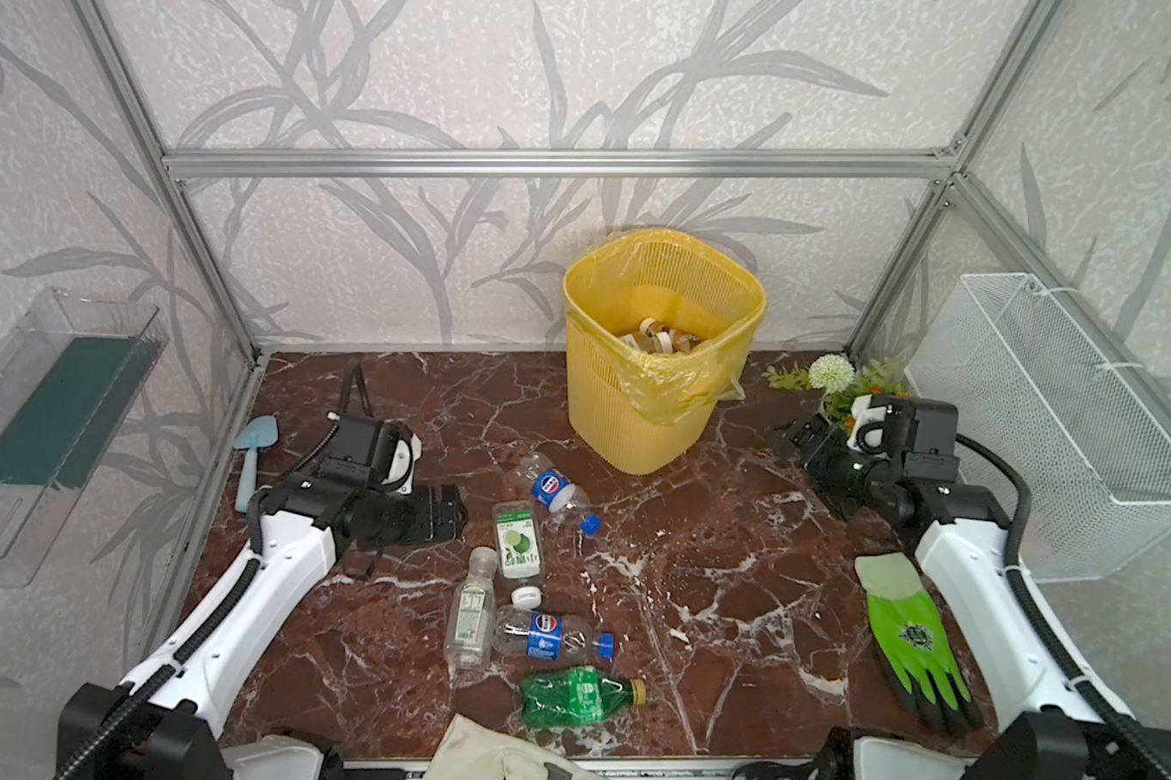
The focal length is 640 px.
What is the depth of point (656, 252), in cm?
101.4
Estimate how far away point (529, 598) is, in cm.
88.5
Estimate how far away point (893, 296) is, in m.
1.148
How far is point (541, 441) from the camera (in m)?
1.103
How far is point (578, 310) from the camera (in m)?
0.868
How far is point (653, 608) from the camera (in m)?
0.911
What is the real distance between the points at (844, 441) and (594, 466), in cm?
42.1
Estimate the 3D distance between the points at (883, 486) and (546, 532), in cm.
49.9
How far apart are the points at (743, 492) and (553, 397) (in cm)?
36.7
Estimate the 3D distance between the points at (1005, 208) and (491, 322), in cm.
83.2
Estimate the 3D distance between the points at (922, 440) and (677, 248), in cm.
49.1
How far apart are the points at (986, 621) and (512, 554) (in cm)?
57.6
